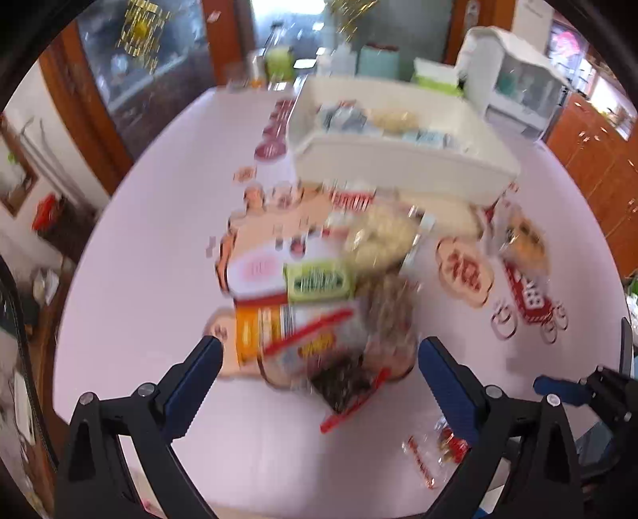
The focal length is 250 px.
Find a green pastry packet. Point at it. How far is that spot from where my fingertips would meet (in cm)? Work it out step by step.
Where the fingertips would meet: pixel (317, 334), depth ≈ 13.1 cm
Green pastry packet: pixel (311, 282), depth ≈ 22.5 cm
Forward = object depth - fingertip depth = 22.5 - 13.1 = 9.4 cm
Right of the fingertips ≈ -0.5 cm
Down from the fingertips ≈ -2.4 cm
Straight-line distance = sqrt(forward^2 + right^2 + down^2) = sqrt(9.4^2 + (-0.5)^2 + (-2.4)^2) = 9.7 cm
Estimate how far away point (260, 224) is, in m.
0.281
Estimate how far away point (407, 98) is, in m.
0.361
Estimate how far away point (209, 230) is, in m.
0.280
